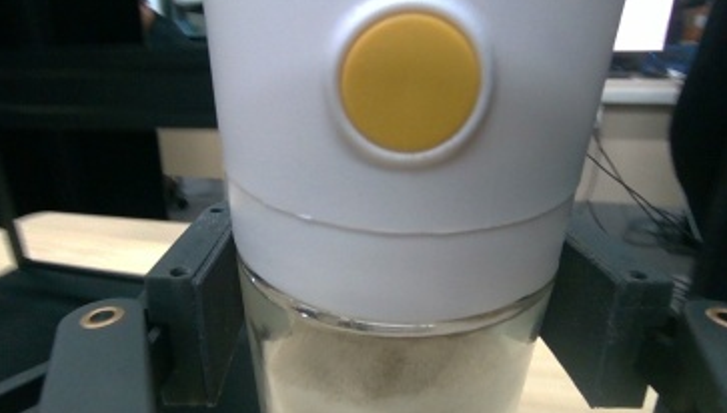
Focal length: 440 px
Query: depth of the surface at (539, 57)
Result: Close to 5.4 cm.
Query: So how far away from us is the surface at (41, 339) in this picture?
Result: Depth: 32.3 cm.
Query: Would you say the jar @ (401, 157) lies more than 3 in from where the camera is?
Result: no
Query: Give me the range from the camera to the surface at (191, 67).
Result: Approximately 27.2 cm.
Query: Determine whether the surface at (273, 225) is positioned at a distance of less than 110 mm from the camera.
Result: yes
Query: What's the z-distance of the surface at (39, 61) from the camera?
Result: About 28.8 cm.
